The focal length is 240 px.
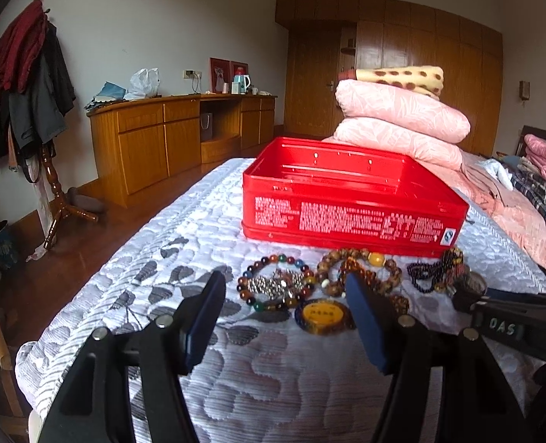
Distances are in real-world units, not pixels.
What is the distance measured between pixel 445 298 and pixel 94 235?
153.7cm

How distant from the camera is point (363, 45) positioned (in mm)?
2535

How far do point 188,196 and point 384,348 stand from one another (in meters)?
0.322

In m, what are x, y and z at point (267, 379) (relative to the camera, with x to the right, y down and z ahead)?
(-0.004, 0.092, 0.116)

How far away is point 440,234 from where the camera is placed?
20.3cm

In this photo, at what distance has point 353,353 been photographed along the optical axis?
0.130m

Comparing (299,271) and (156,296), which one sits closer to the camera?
(156,296)

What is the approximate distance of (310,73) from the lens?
3491 millimetres

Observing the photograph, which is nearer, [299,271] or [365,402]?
[365,402]

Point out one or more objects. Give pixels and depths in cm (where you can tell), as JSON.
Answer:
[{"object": "coat rack", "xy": [35, 81]}, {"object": "multicoloured bead bracelet", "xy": [244, 285]}, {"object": "amber pendant", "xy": [323, 315], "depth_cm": 15.1}, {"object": "open red tin", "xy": [354, 211], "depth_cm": 20.9}, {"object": "wooden dresser", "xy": [162, 139], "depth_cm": 147.8}]

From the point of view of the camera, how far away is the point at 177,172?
5.630 feet

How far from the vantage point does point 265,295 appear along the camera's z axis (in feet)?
0.576

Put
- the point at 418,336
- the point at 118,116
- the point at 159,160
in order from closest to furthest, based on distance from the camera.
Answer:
the point at 418,336 < the point at 118,116 < the point at 159,160

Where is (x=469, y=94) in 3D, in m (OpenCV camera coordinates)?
(2.780, -1.828, 2.107)

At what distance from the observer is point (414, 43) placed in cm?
216.2

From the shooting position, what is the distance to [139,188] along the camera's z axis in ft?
4.674

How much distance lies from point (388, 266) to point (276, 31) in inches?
167.93

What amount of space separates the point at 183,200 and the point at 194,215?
2.24 inches
